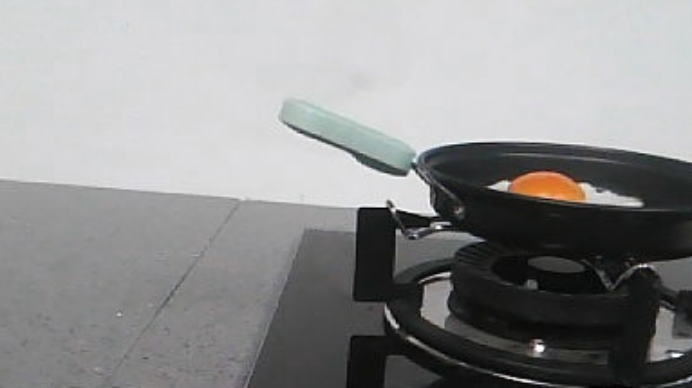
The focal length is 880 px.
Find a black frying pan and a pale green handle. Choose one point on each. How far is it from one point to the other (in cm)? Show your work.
Black frying pan: pixel (597, 230), depth ~ 38.0 cm
Pale green handle: pixel (344, 129), depth ~ 37.9 cm
Offset across the image ~ 11.7 cm
Depth offset = 38.0 - 37.9 = 0.1 cm
Distance = sqrt(offset across the image**2 + depth offset**2) = sqrt(11.7**2 + 0.1**2) = 11.7 cm
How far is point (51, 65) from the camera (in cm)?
69.4
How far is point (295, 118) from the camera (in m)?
0.375
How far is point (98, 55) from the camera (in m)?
0.692
